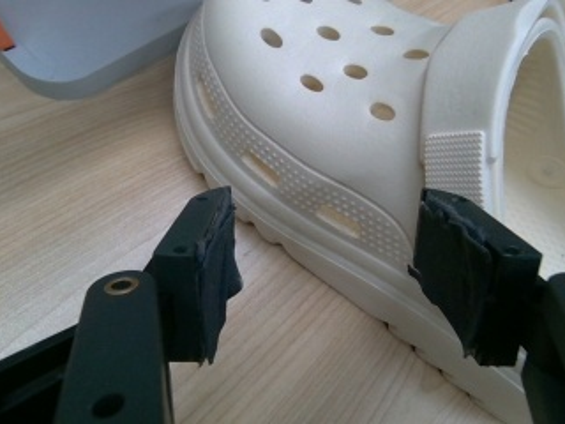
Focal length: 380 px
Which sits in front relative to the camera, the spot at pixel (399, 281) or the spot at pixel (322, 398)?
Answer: From the camera's viewpoint, the closer of the spot at pixel (399, 281) and the spot at pixel (322, 398) is the spot at pixel (399, 281).
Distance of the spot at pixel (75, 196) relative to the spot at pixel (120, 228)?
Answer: The 3D distance between the spot at pixel (120, 228) and the spot at pixel (75, 196) comes to 1.0 inches.
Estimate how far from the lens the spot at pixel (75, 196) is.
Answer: In this image, the depth of the spot at pixel (75, 196) is roughly 6.5 inches.
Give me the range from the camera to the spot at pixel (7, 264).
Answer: Seen from the camera, the spot at pixel (7, 264) lies at a depth of 5.9 inches.
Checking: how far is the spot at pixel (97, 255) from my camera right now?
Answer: The range from the camera to the spot at pixel (97, 255) is 6.2 inches.
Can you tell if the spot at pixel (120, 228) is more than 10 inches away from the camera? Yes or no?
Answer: no
